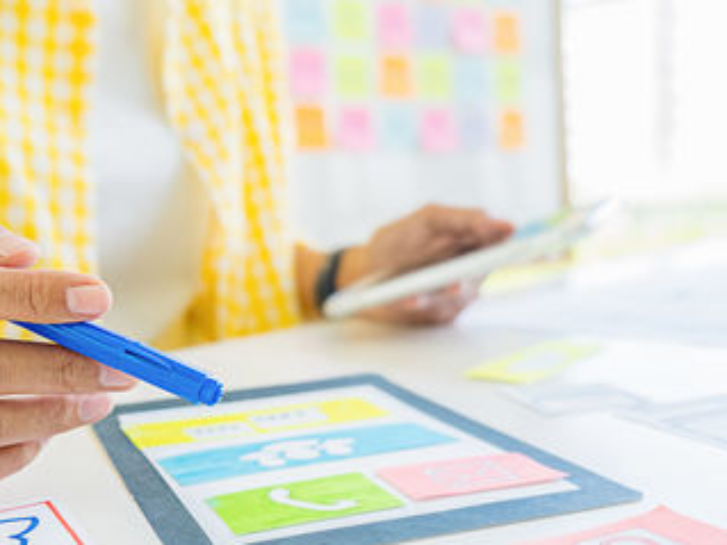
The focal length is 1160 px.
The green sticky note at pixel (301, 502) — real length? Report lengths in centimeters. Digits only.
5.7
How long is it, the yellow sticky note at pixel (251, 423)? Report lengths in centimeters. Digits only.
9.9
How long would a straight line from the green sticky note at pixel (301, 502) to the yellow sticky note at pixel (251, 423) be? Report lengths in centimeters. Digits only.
9.4
